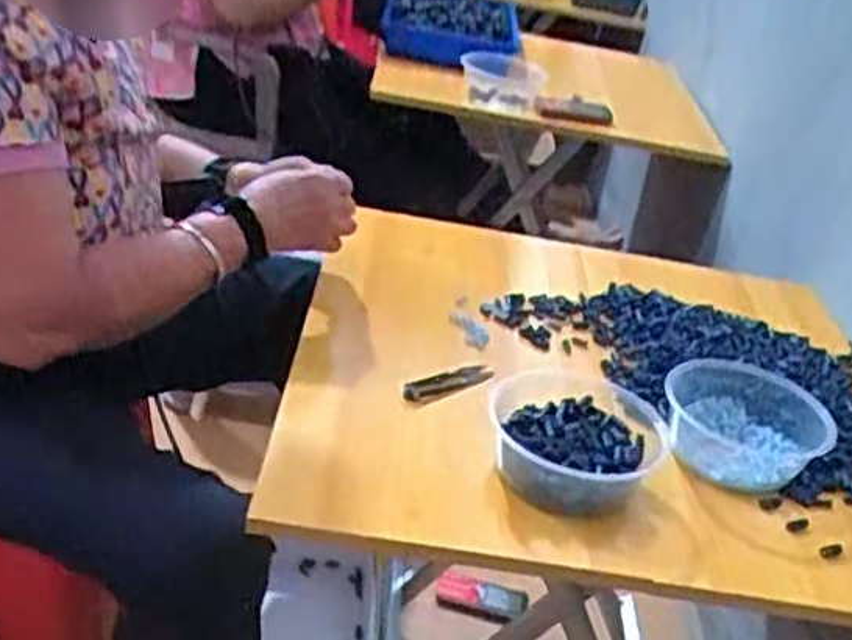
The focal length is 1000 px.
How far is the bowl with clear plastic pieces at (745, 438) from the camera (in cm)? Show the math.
Edge pixels: (668, 426), (837, 427)
Physical span across the line of sight ≈ 14.9 cm
Span in the image = √((837 − 668)² + (427 − 426)²) = 169 px
Distance = focal length × physical span / span in the image = 1000 × 14.9 / 169 = 88.2 cm
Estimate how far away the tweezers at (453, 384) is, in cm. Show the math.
Edge pixels: (403, 397), (493, 369)
Physical span across the line of sight ≈ 8.6 cm
Span in the image = √((493 − 403)² + (397 − 369)²) = 94 px
Distance = focal length × physical span / span in the image = 1000 × 8.6 / 94 = 91.5 cm
